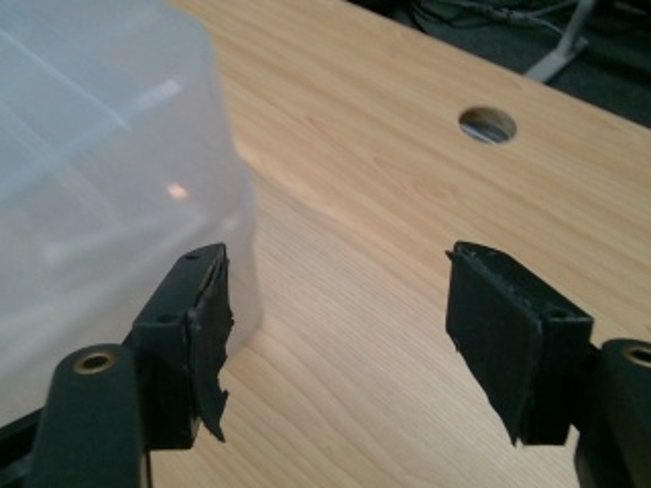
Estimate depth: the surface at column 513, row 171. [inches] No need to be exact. about 14in
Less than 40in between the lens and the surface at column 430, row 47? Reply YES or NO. YES
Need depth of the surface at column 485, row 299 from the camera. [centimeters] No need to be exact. about 9cm
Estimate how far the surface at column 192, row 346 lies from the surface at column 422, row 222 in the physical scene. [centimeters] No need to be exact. about 27cm
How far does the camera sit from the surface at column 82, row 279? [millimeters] about 294mm
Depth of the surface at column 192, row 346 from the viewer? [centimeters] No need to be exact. about 7cm
